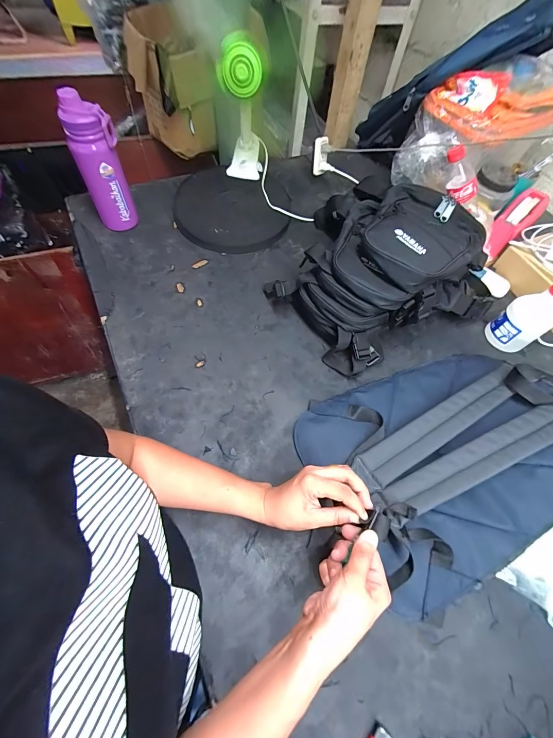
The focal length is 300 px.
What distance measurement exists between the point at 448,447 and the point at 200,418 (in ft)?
1.303

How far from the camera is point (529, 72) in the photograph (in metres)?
0.648

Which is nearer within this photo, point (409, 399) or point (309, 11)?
point (409, 399)

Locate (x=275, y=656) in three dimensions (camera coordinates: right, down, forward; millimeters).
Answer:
(-1, 261, 275)

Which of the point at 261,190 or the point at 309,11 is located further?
the point at 309,11

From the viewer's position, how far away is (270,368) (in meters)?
0.556

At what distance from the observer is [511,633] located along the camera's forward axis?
0.395 metres

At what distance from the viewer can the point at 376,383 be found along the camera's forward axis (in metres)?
0.560

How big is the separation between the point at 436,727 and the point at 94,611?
41.8 cm

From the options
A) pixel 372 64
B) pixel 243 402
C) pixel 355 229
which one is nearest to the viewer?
pixel 243 402

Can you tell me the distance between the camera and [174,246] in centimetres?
68.0

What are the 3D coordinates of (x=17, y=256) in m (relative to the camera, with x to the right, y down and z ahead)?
(-0.714, -0.310, 0.834)

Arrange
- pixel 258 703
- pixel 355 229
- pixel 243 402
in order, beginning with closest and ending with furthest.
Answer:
pixel 258 703 → pixel 243 402 → pixel 355 229

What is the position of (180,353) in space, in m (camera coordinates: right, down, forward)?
(-0.175, -0.029, 0.552)

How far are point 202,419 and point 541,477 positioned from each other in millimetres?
518

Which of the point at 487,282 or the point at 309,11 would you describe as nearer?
the point at 487,282

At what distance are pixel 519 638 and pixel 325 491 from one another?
341 millimetres

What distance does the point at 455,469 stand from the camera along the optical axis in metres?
0.449

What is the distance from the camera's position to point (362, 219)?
0.588 m

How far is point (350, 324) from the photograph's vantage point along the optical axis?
52.9 cm

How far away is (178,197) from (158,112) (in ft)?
1.947

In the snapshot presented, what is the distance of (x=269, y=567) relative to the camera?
408 mm

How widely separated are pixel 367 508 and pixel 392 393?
0.246 meters
